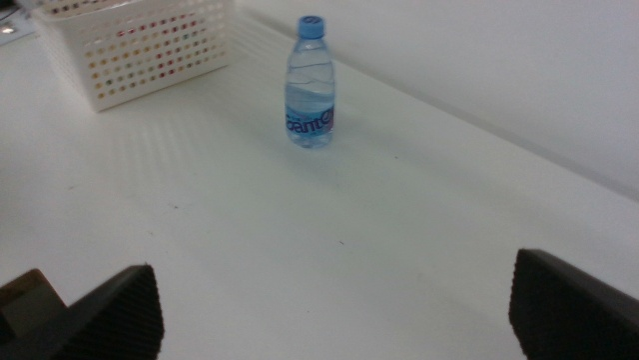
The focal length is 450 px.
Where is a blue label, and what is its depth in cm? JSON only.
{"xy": [307, 124], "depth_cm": 58.7}
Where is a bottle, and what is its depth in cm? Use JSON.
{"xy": [310, 91], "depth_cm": 55.7}
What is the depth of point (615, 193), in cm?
58.1
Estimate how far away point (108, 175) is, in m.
0.563
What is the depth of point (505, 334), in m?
0.428
